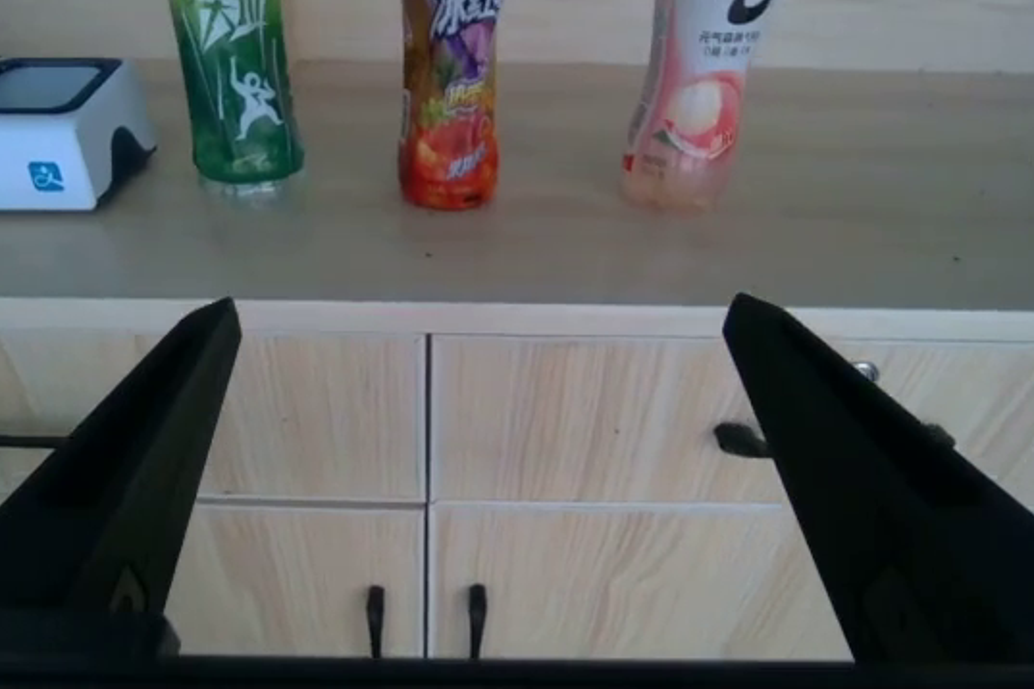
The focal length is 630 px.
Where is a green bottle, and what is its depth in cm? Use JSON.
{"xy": [226, 25], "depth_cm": 28.0}
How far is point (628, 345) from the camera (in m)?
0.27
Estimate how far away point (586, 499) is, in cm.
32.8
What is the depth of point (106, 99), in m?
0.34
